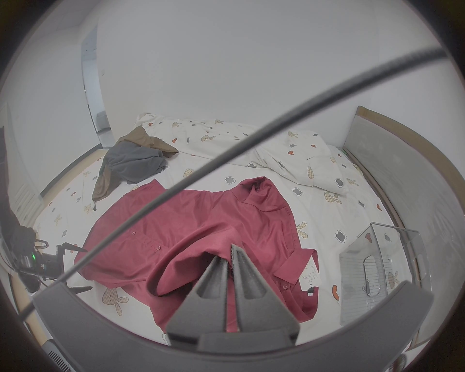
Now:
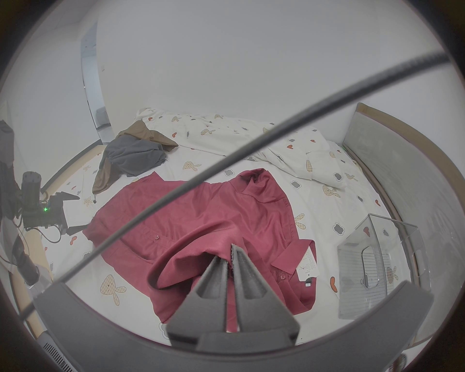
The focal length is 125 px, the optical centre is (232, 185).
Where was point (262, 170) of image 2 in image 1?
[264, 178]
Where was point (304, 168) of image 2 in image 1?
[305, 174]
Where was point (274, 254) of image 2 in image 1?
[276, 264]
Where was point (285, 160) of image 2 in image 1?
[286, 166]
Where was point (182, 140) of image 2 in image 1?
[182, 146]
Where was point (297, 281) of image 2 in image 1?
[299, 291]
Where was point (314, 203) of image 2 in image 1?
[316, 210]
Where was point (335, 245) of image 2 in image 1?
[337, 252]
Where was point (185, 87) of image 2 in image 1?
[185, 92]
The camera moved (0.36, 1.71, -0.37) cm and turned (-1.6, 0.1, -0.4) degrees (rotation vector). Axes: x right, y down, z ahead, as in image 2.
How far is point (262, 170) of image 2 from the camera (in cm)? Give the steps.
In image 1: (264, 178)
Lens distortion: small
Without the rotation = (264, 178) rotated by (1.6, -0.1, 0.4) degrees = (264, 175)
Parallax in y = 175 - 170 = 5 px, too small to triangulate
Estimated depth ≈ 41.7 cm
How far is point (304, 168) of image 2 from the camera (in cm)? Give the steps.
In image 1: (305, 174)
Lens distortion: too large to triangulate
Estimated depth ≈ 48.0 cm
